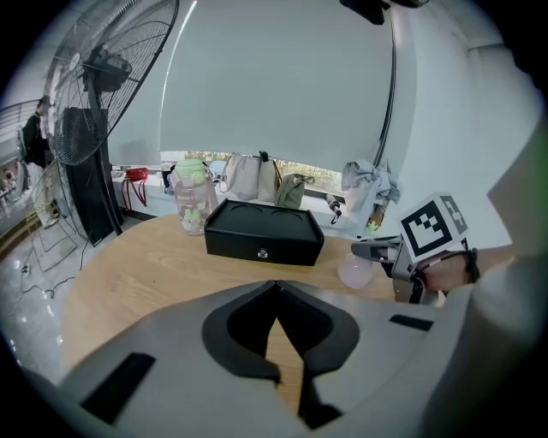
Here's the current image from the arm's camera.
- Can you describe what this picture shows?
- A wide-angle view from a gripper shows a round wooden table with a black box on it, a large fan to the left, bags along a ledge behind, and another gripper with a square black-and-white marker on the right.
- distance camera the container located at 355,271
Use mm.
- about 224 mm
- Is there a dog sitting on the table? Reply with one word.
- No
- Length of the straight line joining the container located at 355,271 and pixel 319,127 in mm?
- about 891 mm
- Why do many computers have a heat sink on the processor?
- It draws heat away from the processor so it doesn't overheat.
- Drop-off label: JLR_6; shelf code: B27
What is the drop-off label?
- The drop-off label is JLR_6.
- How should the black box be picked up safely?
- Hold it firmly by its sides and keep it level so the lid stays shut.
